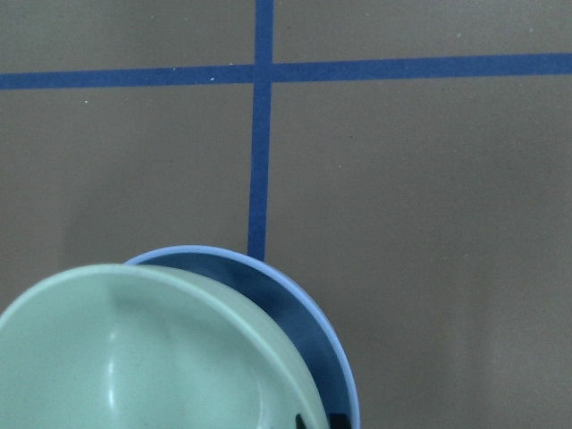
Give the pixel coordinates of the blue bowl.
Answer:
(305,312)

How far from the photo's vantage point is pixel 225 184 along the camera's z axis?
0.740 ft

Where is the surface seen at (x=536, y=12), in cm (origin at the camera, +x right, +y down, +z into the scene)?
(11.7, -9.4, 19.2)

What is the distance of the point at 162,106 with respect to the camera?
233 mm

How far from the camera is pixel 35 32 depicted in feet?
0.823

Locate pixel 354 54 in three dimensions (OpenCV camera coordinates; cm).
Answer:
(3.5, -8.1, 21.1)

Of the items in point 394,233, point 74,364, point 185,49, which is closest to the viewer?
point 74,364

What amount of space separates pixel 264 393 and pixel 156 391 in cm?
5.0

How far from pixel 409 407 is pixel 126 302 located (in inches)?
5.76

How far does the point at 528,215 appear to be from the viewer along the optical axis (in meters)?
0.194

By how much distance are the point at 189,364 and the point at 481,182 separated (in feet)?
0.527

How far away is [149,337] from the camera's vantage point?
18.3cm

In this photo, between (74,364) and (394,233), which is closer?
(74,364)

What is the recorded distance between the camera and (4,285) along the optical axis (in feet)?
0.848

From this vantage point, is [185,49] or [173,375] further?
[185,49]

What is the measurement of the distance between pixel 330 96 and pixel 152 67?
103 mm

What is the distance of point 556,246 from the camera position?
0.191 meters

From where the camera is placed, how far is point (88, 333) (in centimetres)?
18.0

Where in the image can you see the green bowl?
(135,357)
